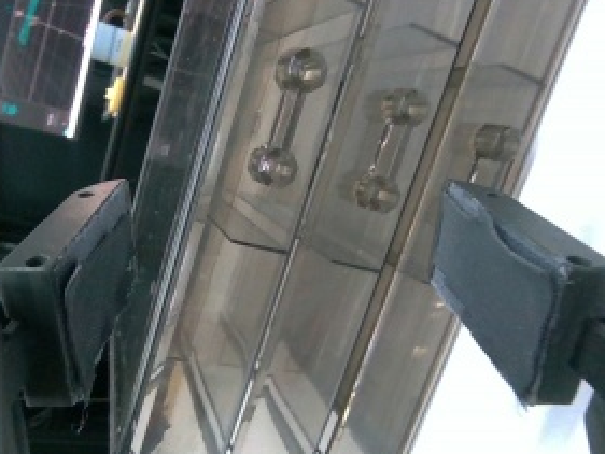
### How far from the camera would you say the drawer box at (300, 239) is? Roughly is fine.
14 centimetres

### I need to know which is nearer the camera, pixel (558, 310) or pixel (588, 20).
pixel (558, 310)

### Estimate the distance from the camera to pixel (227, 369). Roughly is fine.
14 centimetres

### Which sits closer to the camera, pixel (412, 158) or pixel (591, 261), in this frame?
pixel (591, 261)

### what is distance of pixel (442, 437) to the camera
Roughly is fine.
17 centimetres

